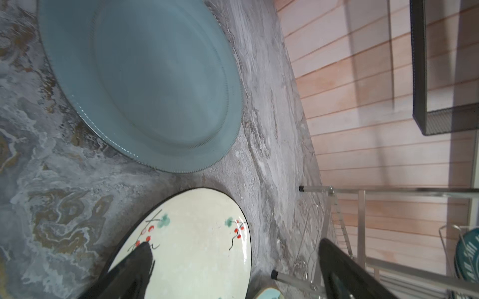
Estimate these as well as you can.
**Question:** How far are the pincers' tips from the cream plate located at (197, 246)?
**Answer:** I estimate 5.2 inches.

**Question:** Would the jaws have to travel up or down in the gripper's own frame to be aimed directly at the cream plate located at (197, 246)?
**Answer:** Go down.

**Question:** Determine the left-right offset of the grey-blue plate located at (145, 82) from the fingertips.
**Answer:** My estimate is 3.8 inches left.

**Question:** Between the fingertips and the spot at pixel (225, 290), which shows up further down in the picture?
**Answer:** The spot at pixel (225, 290) is further down in the picture.

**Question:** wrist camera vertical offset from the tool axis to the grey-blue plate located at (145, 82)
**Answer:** A correction of 2.7 inches up.

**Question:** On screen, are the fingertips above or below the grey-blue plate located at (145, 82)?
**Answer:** In the frame, the fingertips are below the grey-blue plate located at (145, 82).

